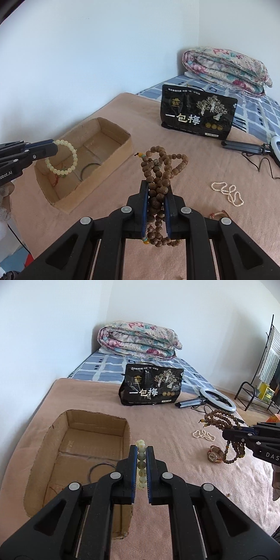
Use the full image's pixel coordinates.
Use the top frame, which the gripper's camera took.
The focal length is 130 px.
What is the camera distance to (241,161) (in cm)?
31.2

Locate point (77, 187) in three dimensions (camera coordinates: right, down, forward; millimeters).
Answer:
(-128, 92, 232)

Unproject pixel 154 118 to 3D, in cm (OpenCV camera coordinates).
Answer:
(5.4, -8.2, 49.8)

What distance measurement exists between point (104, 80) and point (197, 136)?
0.462m

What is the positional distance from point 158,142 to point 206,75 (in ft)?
2.763

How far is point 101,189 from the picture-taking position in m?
0.294

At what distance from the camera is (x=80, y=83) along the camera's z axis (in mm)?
465

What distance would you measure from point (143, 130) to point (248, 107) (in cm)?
69.4

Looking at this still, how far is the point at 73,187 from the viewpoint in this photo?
0.296 metres

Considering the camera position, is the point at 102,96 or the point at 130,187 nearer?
the point at 130,187

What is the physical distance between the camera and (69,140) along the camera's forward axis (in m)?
0.369

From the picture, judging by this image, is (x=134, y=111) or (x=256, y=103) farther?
(x=256, y=103)

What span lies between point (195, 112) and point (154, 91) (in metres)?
0.428

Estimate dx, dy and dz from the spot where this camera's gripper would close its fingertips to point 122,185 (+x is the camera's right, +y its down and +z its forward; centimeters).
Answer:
(-5.7, 6.2, 17.3)

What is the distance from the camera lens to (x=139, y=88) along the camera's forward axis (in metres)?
0.756

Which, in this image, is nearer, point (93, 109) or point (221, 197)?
point (221, 197)

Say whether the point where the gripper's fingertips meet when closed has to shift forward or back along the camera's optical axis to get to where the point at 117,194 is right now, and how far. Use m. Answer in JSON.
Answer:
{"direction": "forward", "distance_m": 0.157}

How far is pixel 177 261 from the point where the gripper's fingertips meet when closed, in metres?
0.185

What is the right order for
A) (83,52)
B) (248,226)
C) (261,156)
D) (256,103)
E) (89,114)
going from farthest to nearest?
(256,103)
(89,114)
(83,52)
(261,156)
(248,226)

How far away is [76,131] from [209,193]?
409 millimetres

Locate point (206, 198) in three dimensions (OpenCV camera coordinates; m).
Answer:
(0.148, 0.131, 0.250)

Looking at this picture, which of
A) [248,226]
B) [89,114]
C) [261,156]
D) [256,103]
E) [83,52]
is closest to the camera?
[248,226]

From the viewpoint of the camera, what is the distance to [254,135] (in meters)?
0.408

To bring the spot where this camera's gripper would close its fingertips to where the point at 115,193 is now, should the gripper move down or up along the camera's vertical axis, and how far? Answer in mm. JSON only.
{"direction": "down", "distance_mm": 77}

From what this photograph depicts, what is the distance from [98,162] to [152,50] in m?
0.723

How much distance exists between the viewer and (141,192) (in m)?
0.096

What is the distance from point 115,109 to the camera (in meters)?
0.569
